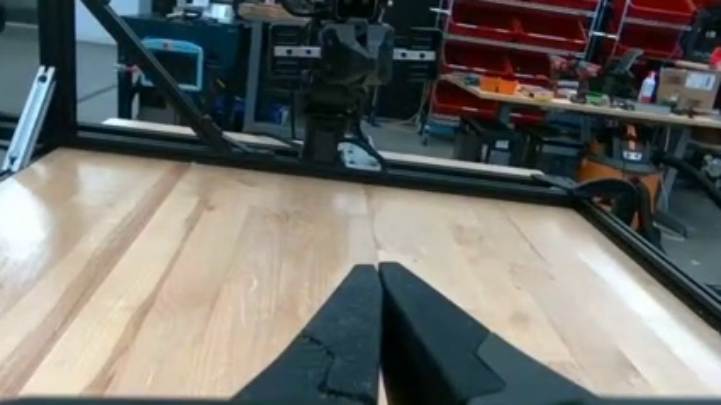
[request] distance camera the spot at [173, 153]
Measure in meters.
[reply] 0.73 m.
[request] Could you work out the distance between the spot at [567, 156] and the spot at [484, 5], in meters?
[reply] 1.23 m.
[request] Which object, the spot at [484, 5] or the spot at [553, 129], has more distance to the camera?
[reply] The spot at [484, 5].
[request] Less than 1.4 m between the lens and the spot at [699, 263]?
[reply] No.
[request] What is the distance between the camera and the spot at [567, 156], in meters?
[reply] 3.03 m.
[request] Tell me the distance from the camera to the spot at [224, 22]. Measure in meters.
[reply] 3.06 m.
[request] What depth does the camera see the spot at [301, 104] at, in meters?
[reply] 0.72 m.
